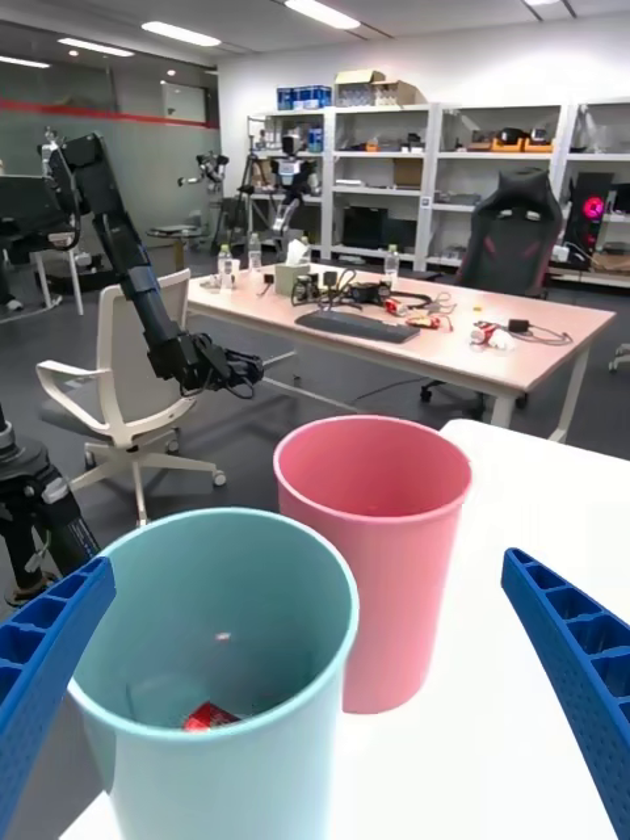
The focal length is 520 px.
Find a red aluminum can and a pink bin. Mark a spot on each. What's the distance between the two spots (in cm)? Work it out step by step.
Red aluminum can: pixel (211, 715), depth ≈ 39.8 cm
Pink bin: pixel (394, 617), depth ≈ 40.3 cm
Gap across the image ≈ 16.1 cm
Depth gap = 40.3 - 39.8 = 0.5 cm
Total distance = √(gap across the image² + depth gap²) = √(16.1² + 0.5²) = 16.1 cm
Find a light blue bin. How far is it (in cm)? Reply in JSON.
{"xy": [197, 793], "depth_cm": 23.5}
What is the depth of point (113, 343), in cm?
170.4
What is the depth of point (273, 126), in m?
7.35
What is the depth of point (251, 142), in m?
7.39
